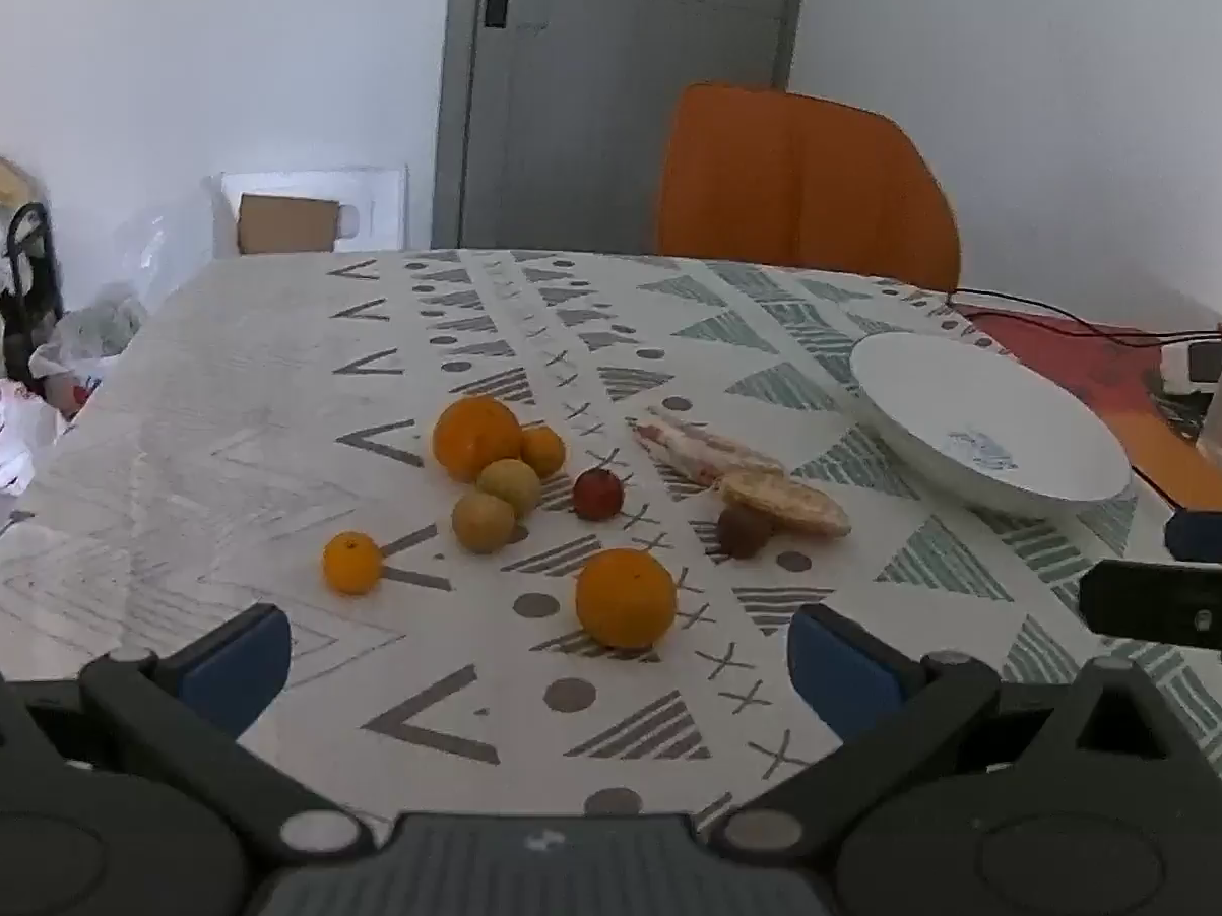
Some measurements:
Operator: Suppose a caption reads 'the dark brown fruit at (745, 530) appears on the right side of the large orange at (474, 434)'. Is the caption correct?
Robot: Yes.
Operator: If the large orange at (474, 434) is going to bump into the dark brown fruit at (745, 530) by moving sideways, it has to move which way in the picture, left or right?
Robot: Right.
